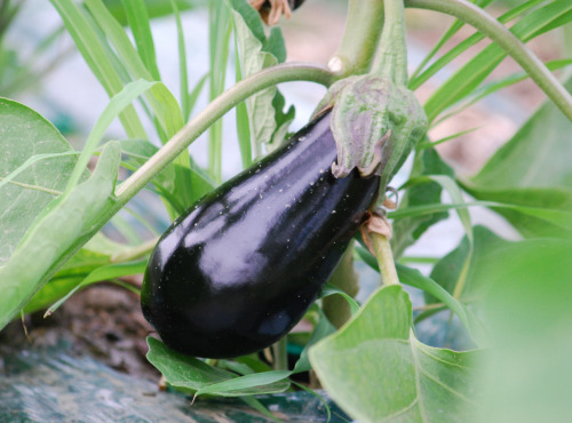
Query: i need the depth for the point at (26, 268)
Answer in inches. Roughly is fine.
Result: The point at (26, 268) appears at a camera distance of 17 inches.
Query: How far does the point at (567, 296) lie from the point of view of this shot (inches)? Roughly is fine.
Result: The distance between the lens and the point at (567, 296) is 13 inches.
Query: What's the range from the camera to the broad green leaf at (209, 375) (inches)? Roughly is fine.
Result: The broad green leaf at (209, 375) appears at a camera distance of 22 inches.
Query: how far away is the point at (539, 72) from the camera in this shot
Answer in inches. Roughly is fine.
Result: The distance from the camera to the point at (539, 72) comes out to 23 inches.
